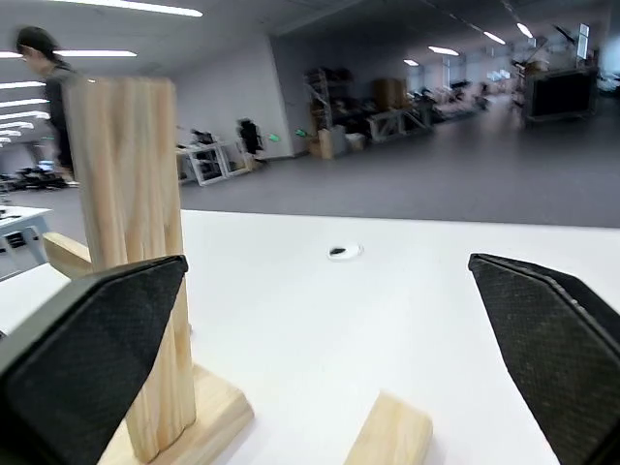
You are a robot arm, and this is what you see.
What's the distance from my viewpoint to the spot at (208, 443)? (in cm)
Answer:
About 20.5 centimetres.
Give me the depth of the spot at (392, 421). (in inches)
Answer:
About 7.2 inches.
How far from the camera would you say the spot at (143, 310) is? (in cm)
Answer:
About 7.8 centimetres.
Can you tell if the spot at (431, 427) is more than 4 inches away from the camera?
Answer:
Yes.
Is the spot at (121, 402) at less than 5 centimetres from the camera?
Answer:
No.
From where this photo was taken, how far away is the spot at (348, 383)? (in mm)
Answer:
About 238 millimetres.
